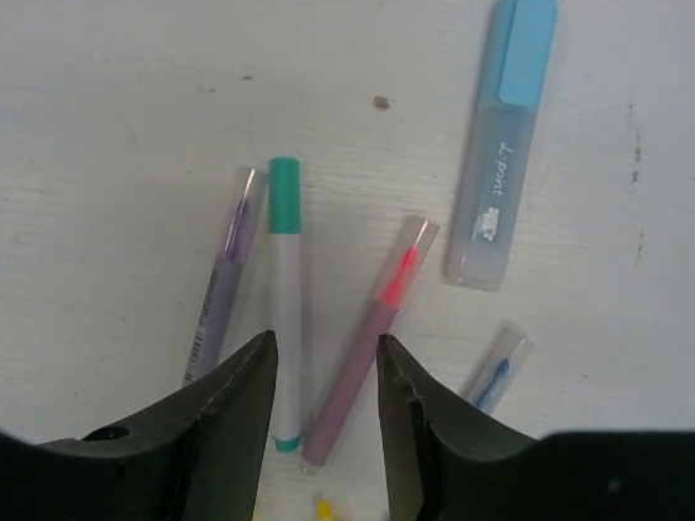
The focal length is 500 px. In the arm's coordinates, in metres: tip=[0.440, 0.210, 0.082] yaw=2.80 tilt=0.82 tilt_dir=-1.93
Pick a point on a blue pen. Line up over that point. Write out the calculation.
Blue pen: pixel (524, 19)
Going straight down, the gripper lands at: (330, 320)
Offset right in the image ≈ 0.075 m
Offset up in the image ≈ 0.119 m
Image right, in the arm's axes = (cos(yaw), sin(yaw)) = (cos(2.80), sin(2.80)) = (-0.942, 0.335)
Image up, in the arm's axes = (-sin(yaw), cos(yaw)) = (-0.335, -0.942)
Move = offset right × image right + offset up × image up = 0.075 × (-0.942, 0.335) + 0.119 × (-0.335, -0.942) = (-0.111, -0.087) m
Target = tip + move = (0.440, 0.210) + (-0.111, -0.087) = (0.329, 0.123) m
Length of the move = √((-0.111)² + (-0.087)²) = 0.141 m
Lined up before moving (within 0.02 m)? 0.141 ≥ 0.02, so no
